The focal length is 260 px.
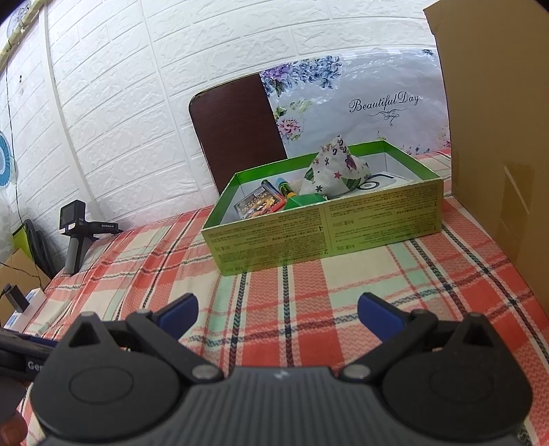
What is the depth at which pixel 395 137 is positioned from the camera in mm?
492

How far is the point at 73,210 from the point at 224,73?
47.5cm

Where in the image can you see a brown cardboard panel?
[498,144]

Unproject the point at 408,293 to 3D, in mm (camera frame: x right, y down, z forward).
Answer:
(114, 49, 207)

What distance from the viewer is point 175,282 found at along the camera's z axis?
324 mm

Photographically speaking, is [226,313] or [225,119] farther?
[225,119]

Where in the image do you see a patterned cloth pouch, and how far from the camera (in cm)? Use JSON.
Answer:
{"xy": [335, 172], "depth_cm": 30.3}

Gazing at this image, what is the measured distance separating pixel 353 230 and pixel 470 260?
134 millimetres

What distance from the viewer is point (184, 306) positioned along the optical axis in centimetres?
11.3

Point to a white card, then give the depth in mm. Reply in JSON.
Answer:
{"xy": [381, 181], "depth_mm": 332}

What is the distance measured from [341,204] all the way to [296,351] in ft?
0.48

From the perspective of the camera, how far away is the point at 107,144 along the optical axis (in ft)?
1.65

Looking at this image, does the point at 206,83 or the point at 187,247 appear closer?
the point at 187,247

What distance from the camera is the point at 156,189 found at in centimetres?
56.9

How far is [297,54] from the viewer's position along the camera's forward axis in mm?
429

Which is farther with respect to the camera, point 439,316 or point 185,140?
point 185,140

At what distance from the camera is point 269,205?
0.30 m

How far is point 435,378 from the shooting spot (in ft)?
0.15

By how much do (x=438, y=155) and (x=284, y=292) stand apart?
45.3 cm

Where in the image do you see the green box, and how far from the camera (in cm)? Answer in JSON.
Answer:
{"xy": [326, 220], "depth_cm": 26.1}

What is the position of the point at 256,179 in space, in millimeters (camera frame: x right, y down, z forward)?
(-44, -105, 443)
